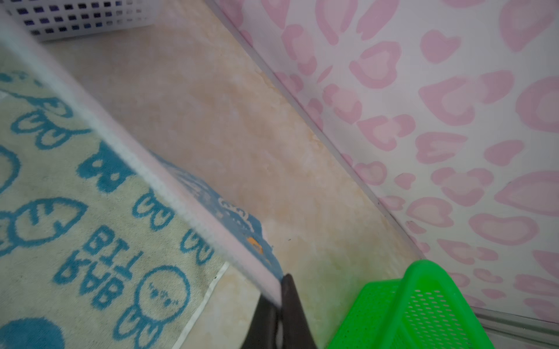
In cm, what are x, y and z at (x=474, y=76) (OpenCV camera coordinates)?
(22.6, -10.6, 22.4)

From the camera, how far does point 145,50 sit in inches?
9.79

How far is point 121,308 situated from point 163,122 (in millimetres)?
183

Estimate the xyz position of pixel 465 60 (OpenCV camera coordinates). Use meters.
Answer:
(0.211, -0.122, 0.220)

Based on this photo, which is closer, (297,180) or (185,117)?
(185,117)

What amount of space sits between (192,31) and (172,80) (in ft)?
0.29

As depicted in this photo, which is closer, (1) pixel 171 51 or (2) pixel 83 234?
(2) pixel 83 234

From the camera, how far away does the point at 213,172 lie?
0.25 meters

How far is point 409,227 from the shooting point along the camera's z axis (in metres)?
0.41

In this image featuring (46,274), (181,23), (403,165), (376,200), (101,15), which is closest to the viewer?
(46,274)

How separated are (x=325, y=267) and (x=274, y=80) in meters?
0.30

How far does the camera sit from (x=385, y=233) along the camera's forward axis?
36.8 cm

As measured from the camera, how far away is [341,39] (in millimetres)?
276

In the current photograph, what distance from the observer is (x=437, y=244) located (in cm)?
39.9

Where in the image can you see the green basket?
(408, 302)

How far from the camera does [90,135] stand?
0.656 feet

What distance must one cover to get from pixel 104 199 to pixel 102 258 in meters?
0.05

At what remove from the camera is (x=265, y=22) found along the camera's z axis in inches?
12.65
